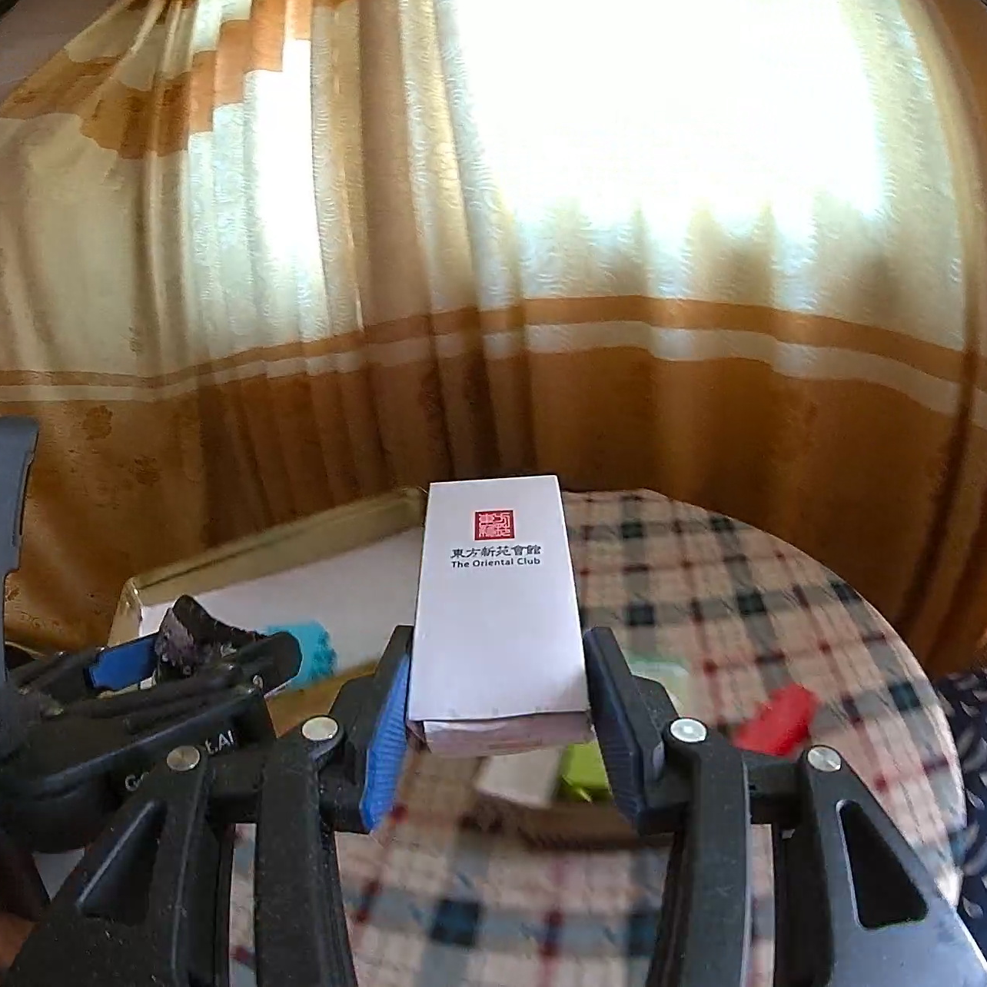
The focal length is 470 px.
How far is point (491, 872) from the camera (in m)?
0.171
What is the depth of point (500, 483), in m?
0.145
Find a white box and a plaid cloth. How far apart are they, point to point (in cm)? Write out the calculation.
White box: at (496, 676), depth ≈ 10.3 cm
Plaid cloth: at (445, 902), depth ≈ 15.8 cm
Offset in the image plane ≈ 13.7 cm
Depth offset = 15.8 - 10.3 = 5.5 cm
Total distance = √(offset in the image plane² + depth offset²) = √(13.7² + 5.5²) = 14.8 cm
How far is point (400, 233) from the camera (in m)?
0.555
